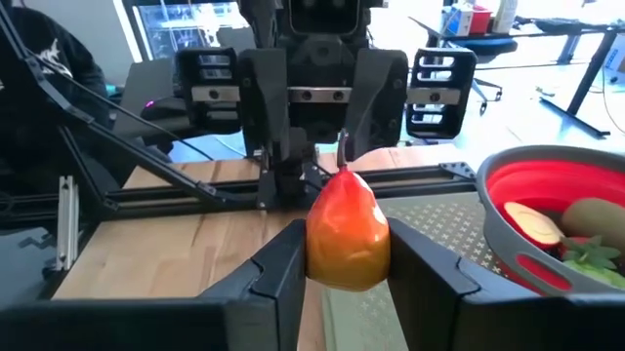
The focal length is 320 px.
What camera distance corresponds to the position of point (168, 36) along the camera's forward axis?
3150 millimetres

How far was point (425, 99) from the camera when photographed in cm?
19.8

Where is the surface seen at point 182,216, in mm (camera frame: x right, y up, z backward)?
(-259, -80, -597)

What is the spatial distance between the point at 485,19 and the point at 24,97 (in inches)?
86.86

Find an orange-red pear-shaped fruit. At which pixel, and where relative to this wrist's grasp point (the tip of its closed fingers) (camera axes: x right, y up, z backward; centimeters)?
(347, 229), offset (-0.3, 0.3, 2.0)

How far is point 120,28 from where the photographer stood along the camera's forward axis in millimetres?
2916

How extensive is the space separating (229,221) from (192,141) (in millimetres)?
342

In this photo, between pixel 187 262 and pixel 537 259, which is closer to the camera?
pixel 537 259

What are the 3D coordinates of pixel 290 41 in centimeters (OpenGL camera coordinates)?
(-1.8, 8.7, -20.4)

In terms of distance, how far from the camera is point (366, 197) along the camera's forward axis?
98 mm

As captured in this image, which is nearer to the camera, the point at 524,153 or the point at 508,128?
the point at 524,153

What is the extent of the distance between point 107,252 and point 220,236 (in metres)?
0.187

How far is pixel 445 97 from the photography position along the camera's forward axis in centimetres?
19.7

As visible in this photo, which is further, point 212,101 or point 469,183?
point 469,183

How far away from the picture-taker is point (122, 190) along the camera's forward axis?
0.629m

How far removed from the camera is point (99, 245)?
1.776 feet

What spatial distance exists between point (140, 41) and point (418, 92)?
365.5 cm

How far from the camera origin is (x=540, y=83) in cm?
322.5
